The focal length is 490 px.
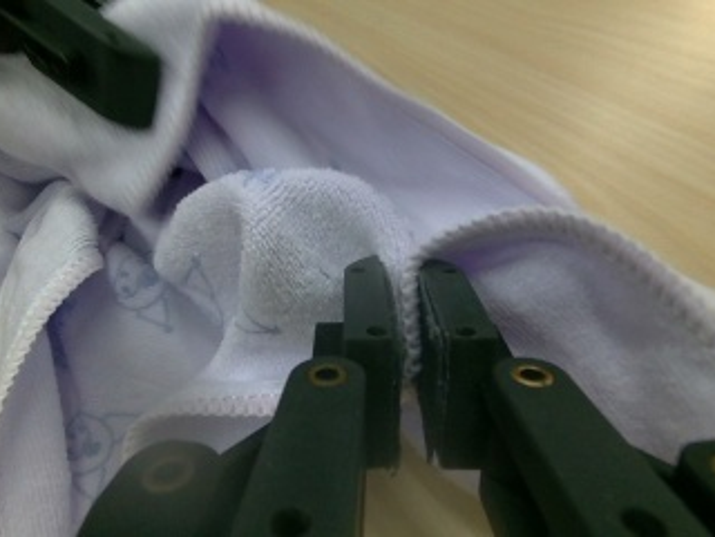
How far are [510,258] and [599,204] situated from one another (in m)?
0.097

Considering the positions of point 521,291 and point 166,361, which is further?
point 166,361

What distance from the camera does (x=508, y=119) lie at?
231 mm

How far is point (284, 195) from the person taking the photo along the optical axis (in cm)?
11.3

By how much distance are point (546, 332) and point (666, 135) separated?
0.476 feet

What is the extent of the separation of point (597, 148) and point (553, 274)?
0.126 m

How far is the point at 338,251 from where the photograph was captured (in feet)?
0.377

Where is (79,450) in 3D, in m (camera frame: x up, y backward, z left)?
(-0.054, -0.142, 0.082)

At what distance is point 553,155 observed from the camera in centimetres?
20.9

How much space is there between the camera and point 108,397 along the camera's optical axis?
15.4cm

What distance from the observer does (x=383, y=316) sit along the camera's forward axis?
0.273ft

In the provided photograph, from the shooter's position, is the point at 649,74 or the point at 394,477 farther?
the point at 649,74

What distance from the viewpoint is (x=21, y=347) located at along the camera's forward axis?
0.133 metres

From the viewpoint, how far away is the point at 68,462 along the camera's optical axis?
135 millimetres

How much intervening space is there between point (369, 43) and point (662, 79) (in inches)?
6.51

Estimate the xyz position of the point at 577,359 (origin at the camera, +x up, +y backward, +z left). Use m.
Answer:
(-0.020, -0.108, -0.049)

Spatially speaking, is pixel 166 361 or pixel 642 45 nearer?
pixel 166 361

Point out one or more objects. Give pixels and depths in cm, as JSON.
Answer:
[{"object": "towel", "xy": [287, 224], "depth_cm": 11.2}]
